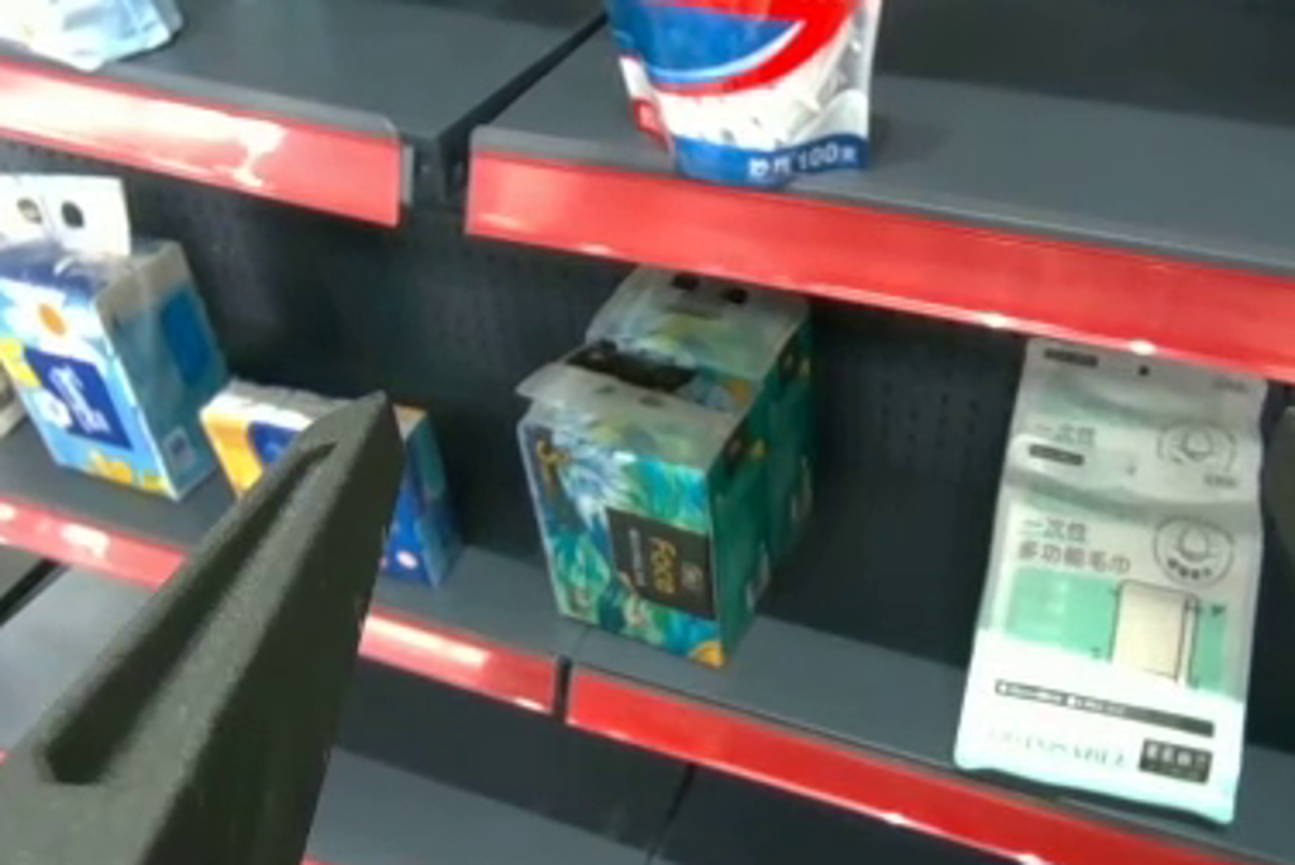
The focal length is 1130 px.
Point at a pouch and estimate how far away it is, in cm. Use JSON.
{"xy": [731, 12], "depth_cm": 45.6}
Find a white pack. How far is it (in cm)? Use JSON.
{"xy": [1121, 577], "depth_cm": 71.7}
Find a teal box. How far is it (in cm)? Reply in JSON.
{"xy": [666, 463], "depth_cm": 65.8}
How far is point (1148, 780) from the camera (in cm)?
67.9
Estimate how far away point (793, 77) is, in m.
0.465
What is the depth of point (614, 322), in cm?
73.9
